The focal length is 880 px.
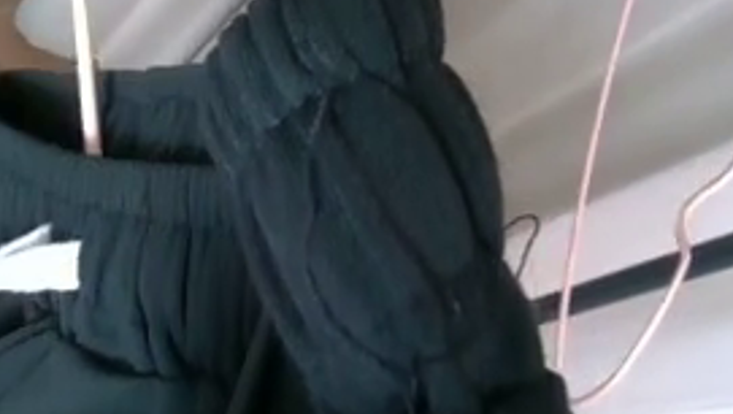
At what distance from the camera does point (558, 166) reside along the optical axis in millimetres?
902

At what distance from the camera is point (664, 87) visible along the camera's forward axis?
2.651ft

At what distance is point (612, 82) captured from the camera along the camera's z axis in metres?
0.857

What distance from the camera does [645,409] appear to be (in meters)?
0.903

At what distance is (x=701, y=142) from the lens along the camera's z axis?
2.506 ft

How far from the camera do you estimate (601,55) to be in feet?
2.817

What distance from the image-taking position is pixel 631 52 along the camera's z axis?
838 mm

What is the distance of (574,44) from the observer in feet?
2.824

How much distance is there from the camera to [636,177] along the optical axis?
0.812 metres
